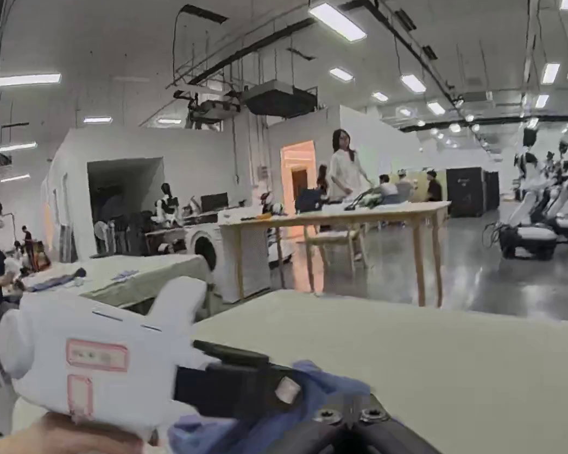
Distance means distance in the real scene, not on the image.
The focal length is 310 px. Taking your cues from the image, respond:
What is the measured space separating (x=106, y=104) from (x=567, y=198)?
9.165m

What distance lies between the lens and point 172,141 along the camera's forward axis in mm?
7328

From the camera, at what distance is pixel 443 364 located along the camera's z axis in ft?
1.876

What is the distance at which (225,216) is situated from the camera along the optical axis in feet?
8.940

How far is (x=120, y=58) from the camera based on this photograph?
620.9cm

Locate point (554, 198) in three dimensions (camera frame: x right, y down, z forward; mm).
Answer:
(3840, -563, 3257)

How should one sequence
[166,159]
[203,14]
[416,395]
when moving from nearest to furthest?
[416,395] → [203,14] → [166,159]

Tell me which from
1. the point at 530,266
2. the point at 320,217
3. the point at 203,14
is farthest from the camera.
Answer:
the point at 203,14

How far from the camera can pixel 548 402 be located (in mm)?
341

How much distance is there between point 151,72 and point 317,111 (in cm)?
440.2

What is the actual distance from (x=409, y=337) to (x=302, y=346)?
29.7cm

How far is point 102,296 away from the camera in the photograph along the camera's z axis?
5.060ft

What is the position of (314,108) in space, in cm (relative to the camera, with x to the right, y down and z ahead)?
(66.0, -302.0, 752.1)

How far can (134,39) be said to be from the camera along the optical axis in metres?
5.817

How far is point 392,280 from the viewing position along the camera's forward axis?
2874 millimetres

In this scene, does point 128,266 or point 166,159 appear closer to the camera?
point 128,266

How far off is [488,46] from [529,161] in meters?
6.111

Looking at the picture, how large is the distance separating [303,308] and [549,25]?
7481mm

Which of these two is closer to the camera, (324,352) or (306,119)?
(324,352)

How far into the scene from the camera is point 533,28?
4.090 m

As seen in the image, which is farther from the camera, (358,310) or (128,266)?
(128,266)

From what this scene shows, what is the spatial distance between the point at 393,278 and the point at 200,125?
23.079ft

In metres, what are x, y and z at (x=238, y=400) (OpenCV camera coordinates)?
(-0.045, 0.146, 0.237)
